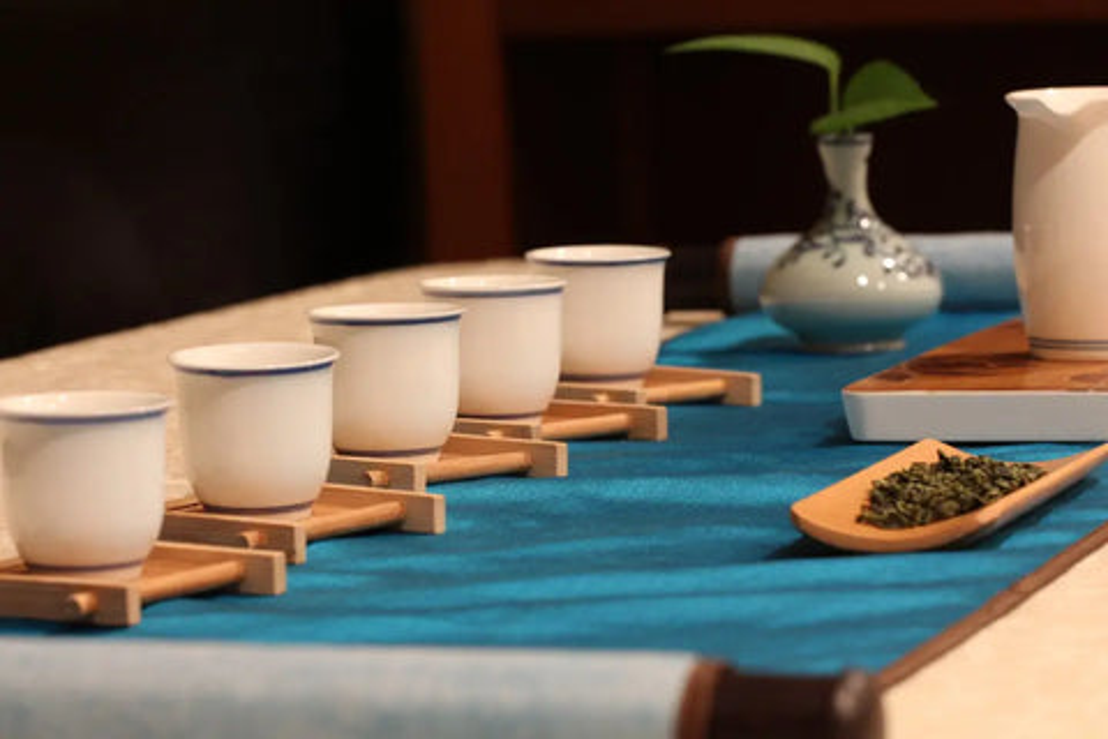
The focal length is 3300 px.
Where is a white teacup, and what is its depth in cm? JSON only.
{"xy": [257, 426], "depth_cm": 89.7}
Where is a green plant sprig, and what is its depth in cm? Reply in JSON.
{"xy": [843, 105], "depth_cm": 130.0}
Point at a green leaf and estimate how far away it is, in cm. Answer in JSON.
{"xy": [774, 49], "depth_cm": 126.3}
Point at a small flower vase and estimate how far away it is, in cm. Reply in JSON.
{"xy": [850, 266], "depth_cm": 127.8}
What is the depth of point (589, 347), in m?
1.123
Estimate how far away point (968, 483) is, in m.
0.939
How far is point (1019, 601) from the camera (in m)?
0.856
